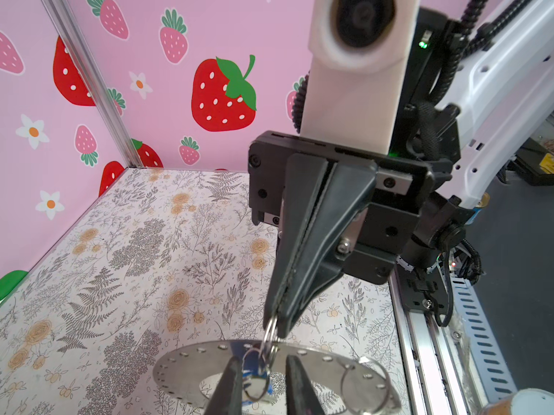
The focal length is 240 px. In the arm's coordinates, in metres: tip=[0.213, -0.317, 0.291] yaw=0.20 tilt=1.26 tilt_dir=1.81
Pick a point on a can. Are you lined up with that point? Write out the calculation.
Can: pixel (531, 412)
Where the gripper would land if it went straight down: (262, 370)
Gap right in the image ≈ 0.251 m
Gap up in the image ≈ 0.020 m, ignoring height (the point only appears below the landing spot because of the viewpoint)
Image right, in the arm's axes = (cos(yaw), sin(yaw)) = (cos(0.20), sin(0.20)) = (0.980, 0.199)
Image up, in the arm's axes = (-sin(yaw), cos(yaw)) = (-0.199, 0.980)
Move = gap right · image right + gap up · image up = 0.251 · (0.980, 0.199) + 0.020 · (-0.199, 0.980) = (0.242, 0.070) m
Goal = tip + move = (0.213, -0.317) + (0.242, 0.070) = (0.455, -0.247) m
Distance to move = √(0.242² + 0.070²) = 0.252 m
Lined up (within 0.02 m)? 0.252 ≥ 0.02, so no
